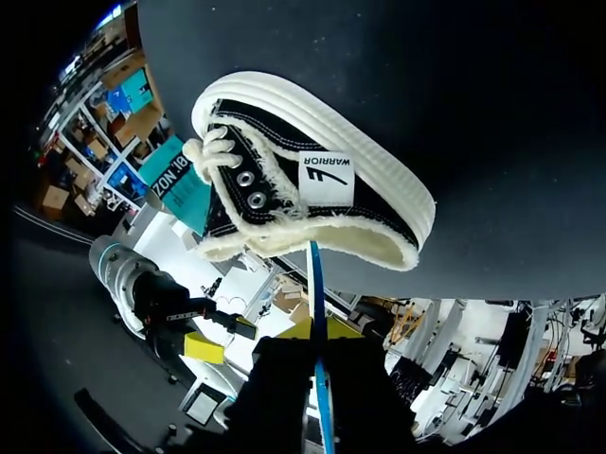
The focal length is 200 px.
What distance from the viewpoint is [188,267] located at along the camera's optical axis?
298.4 cm

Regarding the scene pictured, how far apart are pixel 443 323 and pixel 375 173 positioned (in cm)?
202.6

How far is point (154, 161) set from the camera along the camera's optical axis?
0.36 metres

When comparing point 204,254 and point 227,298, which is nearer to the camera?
point 204,254

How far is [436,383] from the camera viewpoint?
292.6 centimetres

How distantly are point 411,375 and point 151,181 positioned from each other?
83.84 inches

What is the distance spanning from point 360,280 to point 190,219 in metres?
0.42

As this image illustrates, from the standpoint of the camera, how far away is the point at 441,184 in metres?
0.12

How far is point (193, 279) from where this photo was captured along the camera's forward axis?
296.7 cm

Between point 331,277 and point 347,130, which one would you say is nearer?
point 347,130

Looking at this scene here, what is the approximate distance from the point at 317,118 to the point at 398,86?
0.06m

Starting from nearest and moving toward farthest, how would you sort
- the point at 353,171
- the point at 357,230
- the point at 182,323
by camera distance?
1. the point at 353,171
2. the point at 357,230
3. the point at 182,323

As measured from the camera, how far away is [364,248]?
0.567 feet

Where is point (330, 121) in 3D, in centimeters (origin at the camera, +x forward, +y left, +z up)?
(12.0, -1.0, 8.3)

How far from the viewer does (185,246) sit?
9.872 ft

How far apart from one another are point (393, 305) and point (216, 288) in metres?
2.22

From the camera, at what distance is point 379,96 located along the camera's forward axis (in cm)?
9.4

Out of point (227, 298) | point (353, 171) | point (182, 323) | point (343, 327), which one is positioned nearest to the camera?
point (343, 327)

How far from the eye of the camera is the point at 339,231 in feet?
0.58

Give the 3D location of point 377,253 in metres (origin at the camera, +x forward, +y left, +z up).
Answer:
(0.169, -0.054, -0.010)

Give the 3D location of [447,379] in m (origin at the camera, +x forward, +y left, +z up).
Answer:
(2.913, -2.965, -3.126)

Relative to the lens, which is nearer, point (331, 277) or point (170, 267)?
point (331, 277)

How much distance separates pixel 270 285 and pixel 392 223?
1.48 m
